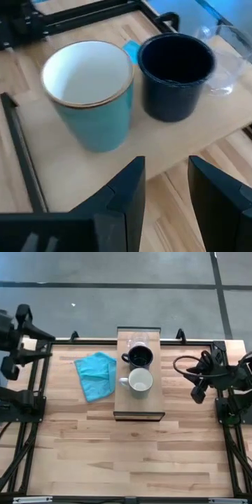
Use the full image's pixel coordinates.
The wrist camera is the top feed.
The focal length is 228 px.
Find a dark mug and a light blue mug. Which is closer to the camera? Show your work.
Dark mug: at (176, 67), depth ~ 34.6 cm
Light blue mug: at (91, 94), depth ~ 22.3 cm
Depths: 22.3 < 34.6
Answer: light blue mug
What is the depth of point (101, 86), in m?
0.227
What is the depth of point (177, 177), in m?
0.454
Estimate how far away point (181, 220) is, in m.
0.411
